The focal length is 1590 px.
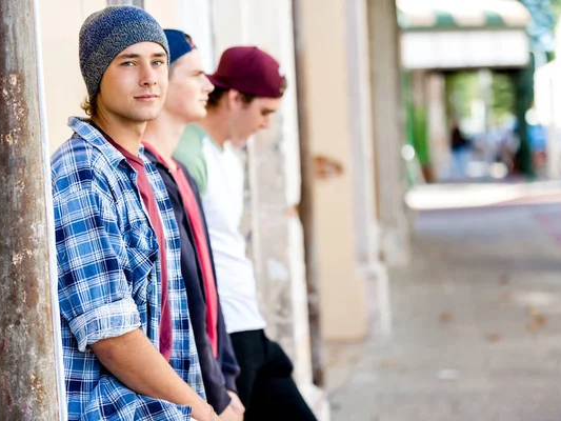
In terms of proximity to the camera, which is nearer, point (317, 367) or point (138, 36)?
point (138, 36)

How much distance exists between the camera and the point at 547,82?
137 ft

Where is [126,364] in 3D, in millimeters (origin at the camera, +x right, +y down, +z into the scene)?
(-340, 342, 3518)

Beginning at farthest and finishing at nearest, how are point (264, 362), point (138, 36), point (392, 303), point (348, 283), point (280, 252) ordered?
point (392, 303)
point (348, 283)
point (280, 252)
point (264, 362)
point (138, 36)

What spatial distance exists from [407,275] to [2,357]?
15152 mm

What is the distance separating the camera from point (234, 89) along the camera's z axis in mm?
5590

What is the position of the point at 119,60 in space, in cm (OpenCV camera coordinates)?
(-39, -36, 382)

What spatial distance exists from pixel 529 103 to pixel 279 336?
32.4 m

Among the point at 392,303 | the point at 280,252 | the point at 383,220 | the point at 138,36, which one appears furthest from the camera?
the point at 383,220

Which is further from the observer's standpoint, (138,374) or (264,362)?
(264,362)

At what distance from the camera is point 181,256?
13.6ft

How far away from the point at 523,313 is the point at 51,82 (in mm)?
9929

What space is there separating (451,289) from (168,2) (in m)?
10.4

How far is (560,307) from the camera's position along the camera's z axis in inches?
557

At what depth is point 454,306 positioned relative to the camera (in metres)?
14.6

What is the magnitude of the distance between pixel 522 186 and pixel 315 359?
30.2 m

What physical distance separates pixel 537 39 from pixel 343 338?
4280cm

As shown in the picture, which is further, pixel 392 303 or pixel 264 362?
pixel 392 303

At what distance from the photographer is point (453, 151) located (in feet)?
173

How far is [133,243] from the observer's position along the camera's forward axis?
3597 millimetres

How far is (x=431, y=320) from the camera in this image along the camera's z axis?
13653mm

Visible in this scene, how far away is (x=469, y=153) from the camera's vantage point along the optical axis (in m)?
60.7

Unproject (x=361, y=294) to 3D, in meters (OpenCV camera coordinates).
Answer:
(0.64, 0.66, 12.53)
